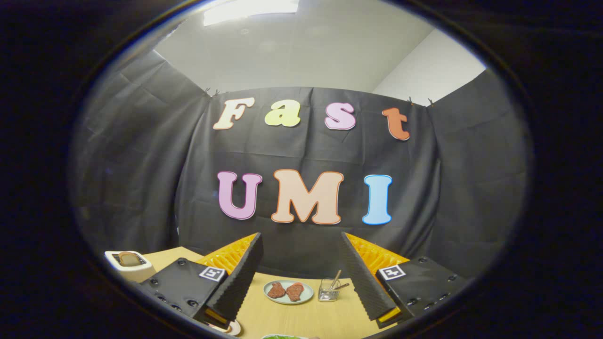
Input: Pixel <302, 185> — depth, in metres? Digits only.
Output: 0.76
Input: I'm wondering how far pixel <309, 89> is from pixel <319, 79>. I need it in metres. Digits only.
Output: 1.47
Input: How distant is pixel <421, 213> from pixel <302, 185>, in metres? Digits only.
Output: 0.71
Input: What's the depth of pixel <364, 195> in this frame, in metres? Digits only.
Output: 0.73
Input: How far off is pixel <319, 79> from whoever took this picture, in metres? Digits only.
Output: 1.93
Input: Between pixel <301, 241> and pixel <364, 195>, what's the distance, in metres? Digits only.
Output: 0.42
Input: What is the depth separation between pixel <301, 241> and pixel <309, 89>, the farther of the two, in metres? Digits only.
Output: 0.18
Input: Okay, pixel <421, 213> versus pixel <233, 79>: which one's closer to the camera?
Output: pixel <421, 213>
